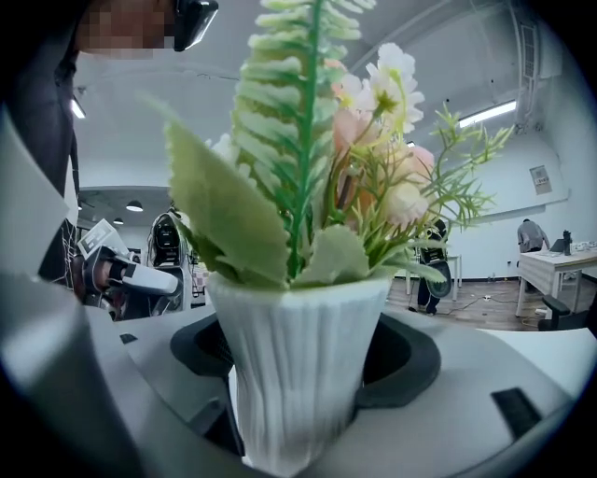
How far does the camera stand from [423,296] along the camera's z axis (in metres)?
1.695

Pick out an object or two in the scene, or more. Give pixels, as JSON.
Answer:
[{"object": "flowers", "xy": [373, 177]}, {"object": "vase", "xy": [299, 327]}]
